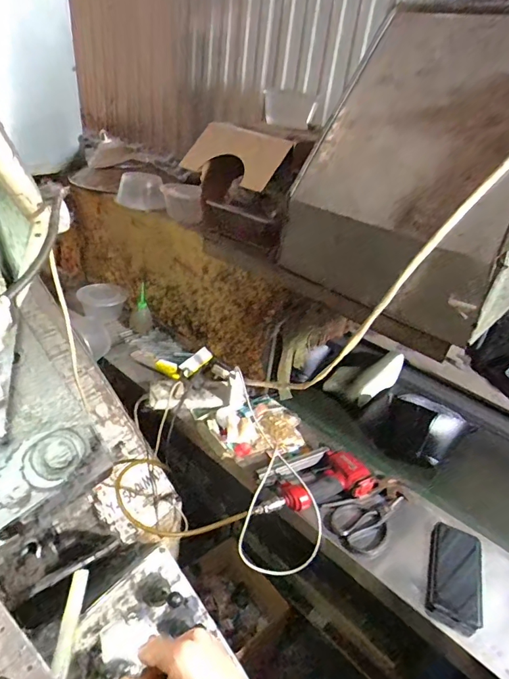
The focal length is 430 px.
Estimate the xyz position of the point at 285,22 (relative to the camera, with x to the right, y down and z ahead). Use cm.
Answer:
(9.9, -104.0, 142.4)

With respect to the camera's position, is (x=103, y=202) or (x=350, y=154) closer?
(x=350, y=154)

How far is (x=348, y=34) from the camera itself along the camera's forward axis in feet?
4.281

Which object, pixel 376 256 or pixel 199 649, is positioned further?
pixel 376 256

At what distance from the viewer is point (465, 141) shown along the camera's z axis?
0.736 meters

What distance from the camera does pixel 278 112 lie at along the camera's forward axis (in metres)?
1.560

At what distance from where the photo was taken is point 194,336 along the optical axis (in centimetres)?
122.3

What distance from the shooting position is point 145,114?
211.1cm

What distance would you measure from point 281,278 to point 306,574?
85.9 cm

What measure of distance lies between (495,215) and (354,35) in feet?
3.037

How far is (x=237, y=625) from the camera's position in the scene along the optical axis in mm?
1266

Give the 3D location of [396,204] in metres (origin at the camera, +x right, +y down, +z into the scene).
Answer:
(0.245, -0.233, 0.757)

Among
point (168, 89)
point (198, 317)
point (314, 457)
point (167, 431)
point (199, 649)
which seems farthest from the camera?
point (168, 89)

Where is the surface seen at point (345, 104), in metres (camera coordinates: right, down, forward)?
(0.167, -0.433, 0.803)

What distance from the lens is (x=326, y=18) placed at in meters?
1.329

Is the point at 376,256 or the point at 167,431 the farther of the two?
the point at 167,431

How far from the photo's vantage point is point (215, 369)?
3.875 ft

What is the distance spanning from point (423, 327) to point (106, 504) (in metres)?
0.752

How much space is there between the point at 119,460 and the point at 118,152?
3.100ft

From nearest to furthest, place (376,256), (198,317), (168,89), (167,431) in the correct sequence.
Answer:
(376,256), (167,431), (198,317), (168,89)

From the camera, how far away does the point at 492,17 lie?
707mm

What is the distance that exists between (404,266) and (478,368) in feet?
2.078

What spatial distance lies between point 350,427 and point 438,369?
13.93 inches
